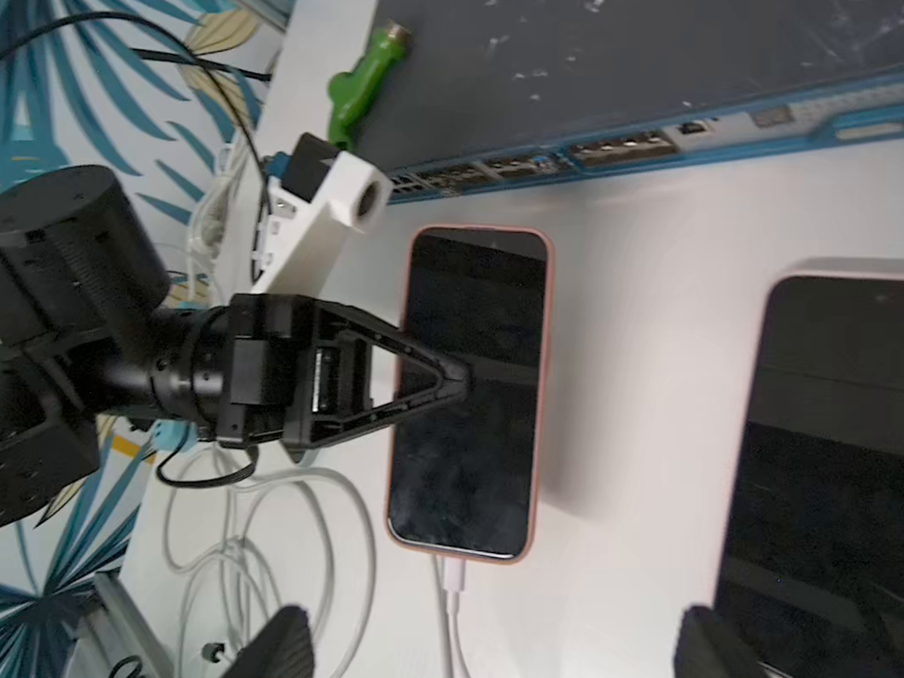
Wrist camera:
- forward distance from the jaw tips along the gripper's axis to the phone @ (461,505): 14.7cm.
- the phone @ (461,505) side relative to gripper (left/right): Left.
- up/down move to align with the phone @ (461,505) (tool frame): Down 11.7cm.
